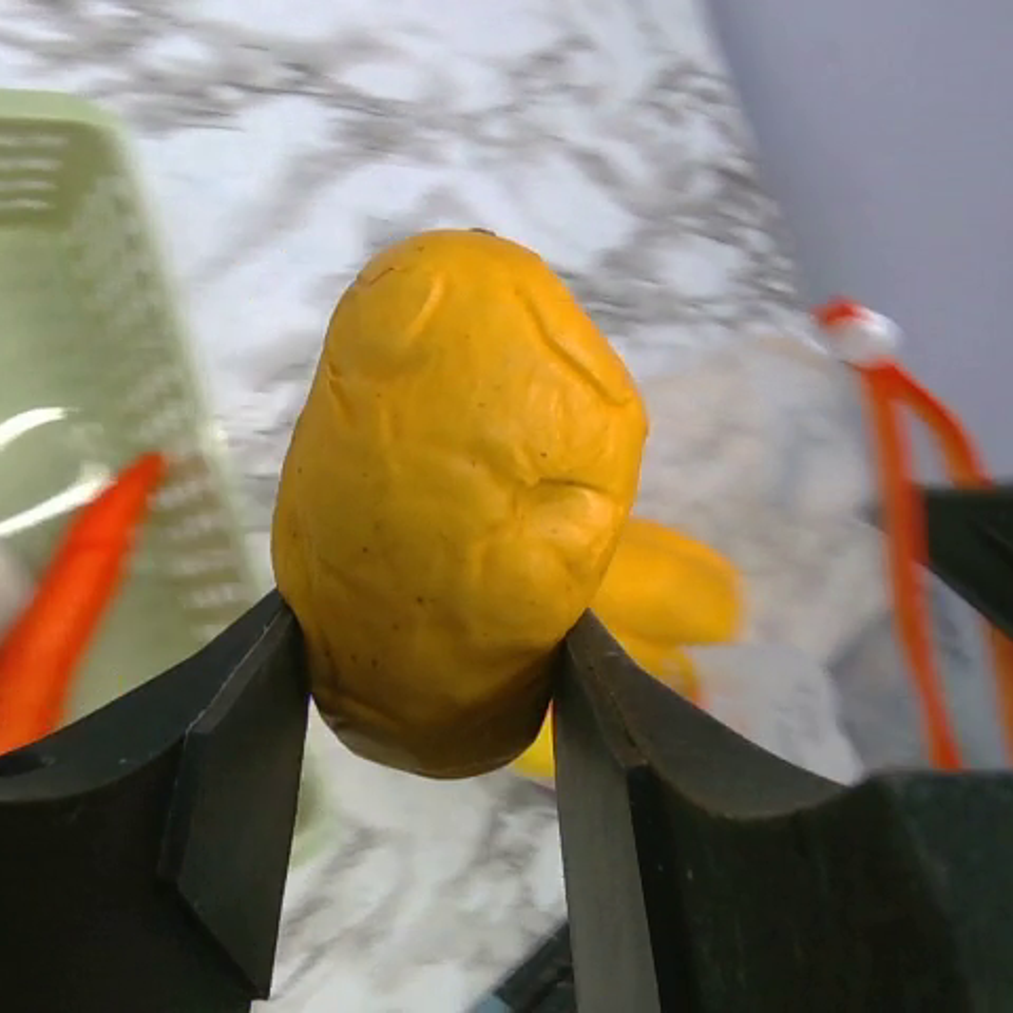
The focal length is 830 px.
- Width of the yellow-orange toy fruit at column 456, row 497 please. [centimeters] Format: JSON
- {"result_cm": 5.0}
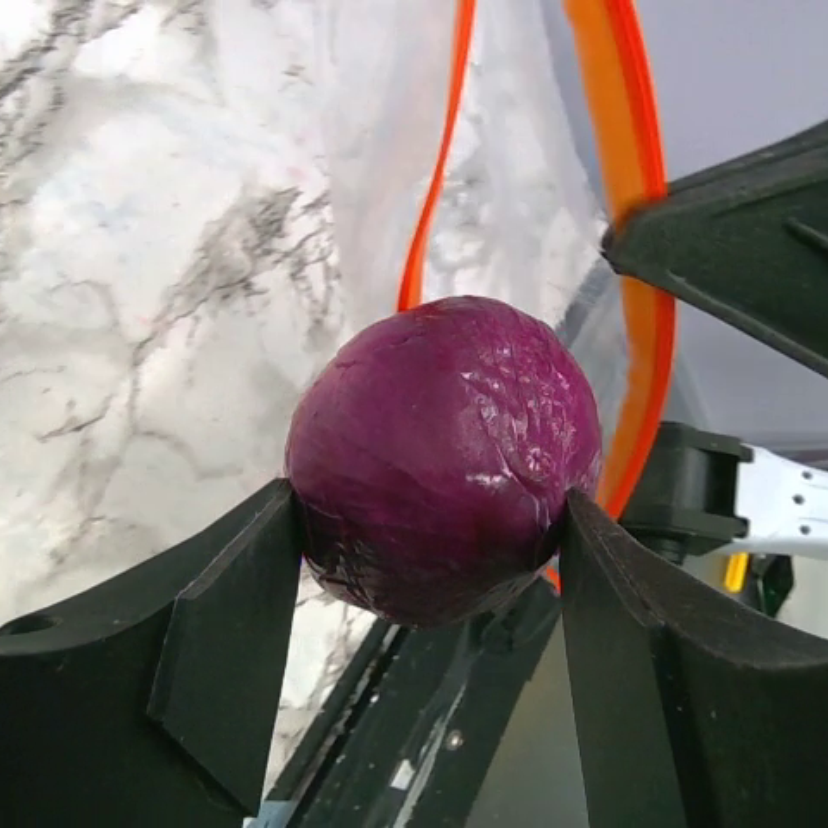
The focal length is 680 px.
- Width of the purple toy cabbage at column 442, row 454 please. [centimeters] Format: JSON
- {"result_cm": 6.5}
